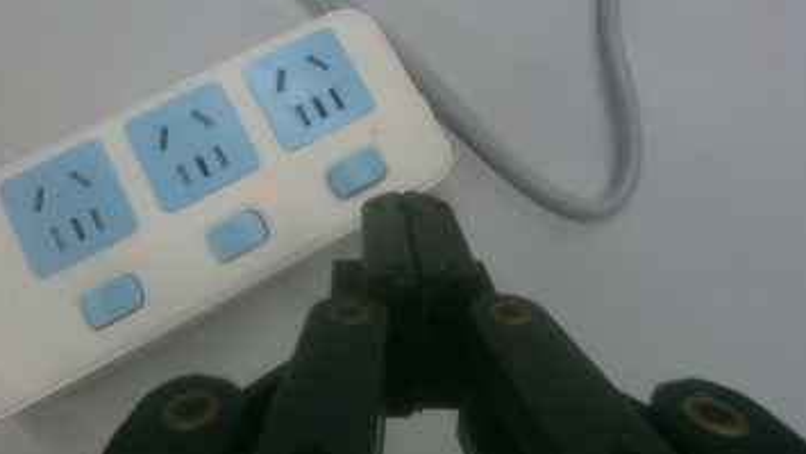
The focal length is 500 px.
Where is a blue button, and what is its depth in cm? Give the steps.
Location: (355, 171)
Opposite edges: (330, 186), (382, 160)
Span in pixels = √((382 − 330)² + (186 − 160)²) = 58 px
True span ≈ 1.9 cm
Distance from the camera = focal length × true span / span in pixels = 500 × 1.9 / 58 = 16.4 cm
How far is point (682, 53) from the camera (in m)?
0.207
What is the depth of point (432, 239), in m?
0.091
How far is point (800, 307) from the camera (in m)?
0.189
